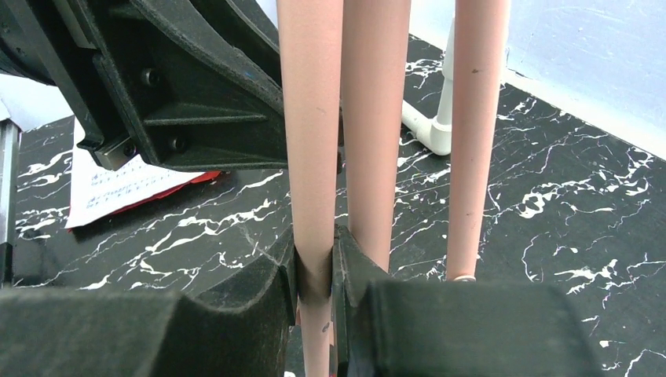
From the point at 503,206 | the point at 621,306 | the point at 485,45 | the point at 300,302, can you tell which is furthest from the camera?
the point at 503,206

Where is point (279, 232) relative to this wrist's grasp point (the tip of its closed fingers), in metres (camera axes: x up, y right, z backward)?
(-0.027, -0.053, -0.231)

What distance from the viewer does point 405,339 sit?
0.100 feet

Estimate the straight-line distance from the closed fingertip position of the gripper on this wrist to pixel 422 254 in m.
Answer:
0.226

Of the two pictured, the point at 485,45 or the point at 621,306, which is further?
the point at 621,306

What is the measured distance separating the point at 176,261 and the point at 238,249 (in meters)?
0.068

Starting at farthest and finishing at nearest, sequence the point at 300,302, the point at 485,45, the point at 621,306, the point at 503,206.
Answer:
the point at 503,206, the point at 621,306, the point at 300,302, the point at 485,45

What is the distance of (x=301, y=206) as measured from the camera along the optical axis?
9.9 cm

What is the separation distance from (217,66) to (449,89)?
1.017 ft

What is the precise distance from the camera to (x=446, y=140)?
1.354 feet

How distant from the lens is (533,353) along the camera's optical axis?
0.097 feet

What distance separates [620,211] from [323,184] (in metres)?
0.412

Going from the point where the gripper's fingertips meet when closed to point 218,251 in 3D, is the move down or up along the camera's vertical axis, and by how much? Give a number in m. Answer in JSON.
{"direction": "down", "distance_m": 0.047}

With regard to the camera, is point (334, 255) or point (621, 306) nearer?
point (334, 255)

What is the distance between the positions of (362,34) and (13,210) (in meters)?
0.554

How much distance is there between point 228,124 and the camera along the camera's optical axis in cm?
13.7

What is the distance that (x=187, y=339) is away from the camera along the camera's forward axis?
1.43 inches

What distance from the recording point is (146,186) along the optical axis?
43.0cm

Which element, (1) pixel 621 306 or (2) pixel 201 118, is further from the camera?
(1) pixel 621 306

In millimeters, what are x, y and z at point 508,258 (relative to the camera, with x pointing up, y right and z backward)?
(-66, 174, -337)

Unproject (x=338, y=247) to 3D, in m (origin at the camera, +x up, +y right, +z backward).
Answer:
(-0.018, 0.001, -0.111)

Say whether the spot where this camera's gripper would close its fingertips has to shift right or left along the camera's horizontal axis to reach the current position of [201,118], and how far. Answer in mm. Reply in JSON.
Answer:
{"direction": "left", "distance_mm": 43}

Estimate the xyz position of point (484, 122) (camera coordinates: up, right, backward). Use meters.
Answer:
(0.023, 0.048, -0.109)

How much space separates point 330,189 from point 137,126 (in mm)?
87

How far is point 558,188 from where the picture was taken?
1.279 feet

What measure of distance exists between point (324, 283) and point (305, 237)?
0.071ft

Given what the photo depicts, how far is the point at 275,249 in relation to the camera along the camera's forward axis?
11.1 centimetres
